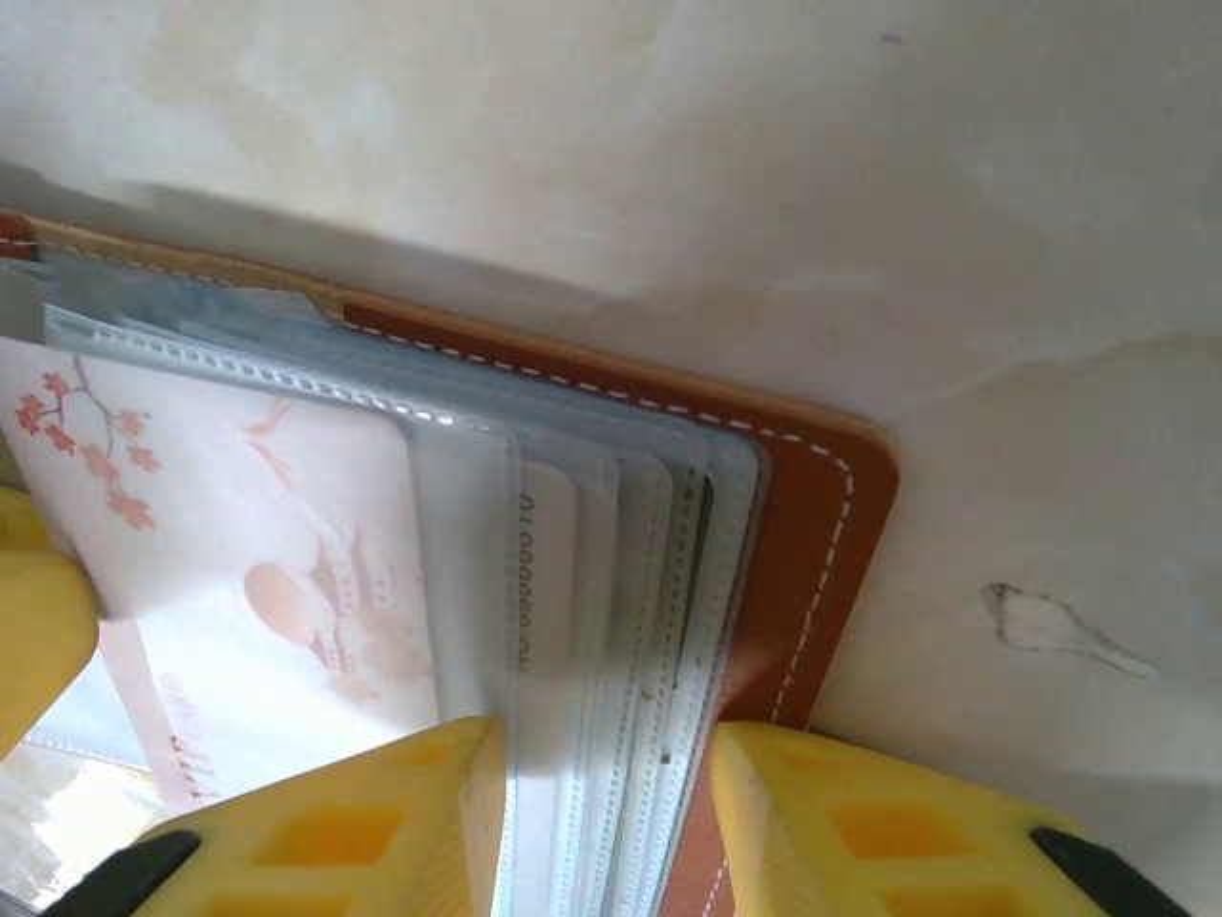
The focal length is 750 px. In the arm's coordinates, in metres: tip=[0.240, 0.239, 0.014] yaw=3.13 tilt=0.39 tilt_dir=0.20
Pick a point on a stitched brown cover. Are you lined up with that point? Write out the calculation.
Stitched brown cover: at (833, 482)
Going straight down, the gripper lands at: (618, 747)
Offset right in the picture ≈ 0.020 m
Offset up in the picture ≈ 0.041 m
Picture right, in the arm's axes = (cos(yaw), sin(yaw)) = (cos(3.13), sin(3.13)) = (-1.000, 0.012)
Picture up, in the arm's axes = (-sin(yaw), cos(yaw)) = (-0.012, -1.000)
Move = offset right * picture right + offset up * picture up = 0.020 * (-1.000, 0.012) + 0.041 * (-0.012, -1.000) = (-0.020, -0.041) m
Target = tip + move = (0.240, 0.239) + (-0.020, -0.041) = (0.220, 0.198) m
Distance to move = sqrt((-0.020)^2 + (-0.041)^2) = 0.046 m
Lined up (within 0.02 m)? 0.046 >= 0.02, so no
